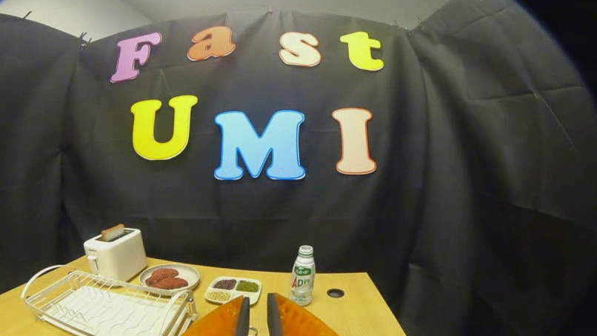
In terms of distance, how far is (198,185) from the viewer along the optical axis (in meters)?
0.892

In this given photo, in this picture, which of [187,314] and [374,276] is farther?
[374,276]

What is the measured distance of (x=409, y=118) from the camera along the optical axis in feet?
3.096

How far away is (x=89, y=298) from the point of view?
0.377 m

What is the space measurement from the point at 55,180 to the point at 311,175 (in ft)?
4.129

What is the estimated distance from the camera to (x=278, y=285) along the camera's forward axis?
0.683m

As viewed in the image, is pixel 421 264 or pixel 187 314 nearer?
pixel 187 314

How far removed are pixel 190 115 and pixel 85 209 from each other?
29.40 inches

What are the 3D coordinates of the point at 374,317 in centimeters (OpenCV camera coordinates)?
(21.9, 43.0, 49.6)

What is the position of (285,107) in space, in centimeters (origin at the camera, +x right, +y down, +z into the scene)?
(-4.4, -27.4, 93.1)

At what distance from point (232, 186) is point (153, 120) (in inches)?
18.87

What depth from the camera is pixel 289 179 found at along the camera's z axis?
36.44 inches

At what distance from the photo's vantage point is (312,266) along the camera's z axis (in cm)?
57.4

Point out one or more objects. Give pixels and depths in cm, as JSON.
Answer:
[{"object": "divided snack tray", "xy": [234, 288], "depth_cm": 61.8}, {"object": "table", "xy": [358, 317], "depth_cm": 49.9}]

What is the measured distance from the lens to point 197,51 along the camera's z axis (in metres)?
0.910

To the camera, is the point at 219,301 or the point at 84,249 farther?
the point at 84,249

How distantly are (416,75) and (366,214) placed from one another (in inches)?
29.69

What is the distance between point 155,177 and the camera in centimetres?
87.4
